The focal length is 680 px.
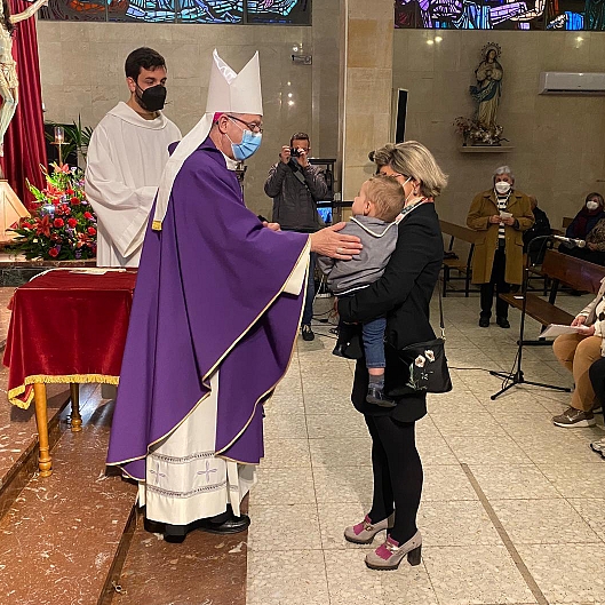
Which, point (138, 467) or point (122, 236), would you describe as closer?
point (138, 467)

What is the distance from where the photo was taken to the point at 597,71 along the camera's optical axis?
1004cm

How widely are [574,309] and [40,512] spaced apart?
6597 mm

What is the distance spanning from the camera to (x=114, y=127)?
3433 mm

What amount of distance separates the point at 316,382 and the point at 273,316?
109 inches

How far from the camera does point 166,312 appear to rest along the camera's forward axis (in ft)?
7.76

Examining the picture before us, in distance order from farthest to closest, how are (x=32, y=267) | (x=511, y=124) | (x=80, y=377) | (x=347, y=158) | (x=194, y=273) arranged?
(x=511, y=124), (x=347, y=158), (x=32, y=267), (x=80, y=377), (x=194, y=273)

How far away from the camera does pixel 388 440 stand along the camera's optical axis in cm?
255

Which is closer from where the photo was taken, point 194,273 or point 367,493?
point 194,273

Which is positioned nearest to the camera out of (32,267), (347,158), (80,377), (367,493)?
(80,377)

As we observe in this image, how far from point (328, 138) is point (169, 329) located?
6837 mm

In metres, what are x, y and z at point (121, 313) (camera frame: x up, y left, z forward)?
(-0.05, 0.74, 2.80)

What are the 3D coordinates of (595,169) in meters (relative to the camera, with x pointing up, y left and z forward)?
(2.03, -4.48, 10.34)

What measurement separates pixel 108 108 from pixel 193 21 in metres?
1.85

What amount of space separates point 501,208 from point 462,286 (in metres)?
2.69

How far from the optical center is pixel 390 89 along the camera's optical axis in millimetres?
6902

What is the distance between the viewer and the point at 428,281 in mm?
2461

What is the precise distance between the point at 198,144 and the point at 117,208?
44.0 inches

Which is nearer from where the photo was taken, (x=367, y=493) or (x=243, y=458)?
(x=243, y=458)

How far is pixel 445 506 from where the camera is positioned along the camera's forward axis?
3.25 metres

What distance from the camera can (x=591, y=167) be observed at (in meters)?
10.3

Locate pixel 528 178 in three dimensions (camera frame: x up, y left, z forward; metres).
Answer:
(1.89, -3.47, 10.36)

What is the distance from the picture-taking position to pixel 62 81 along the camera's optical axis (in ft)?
33.4
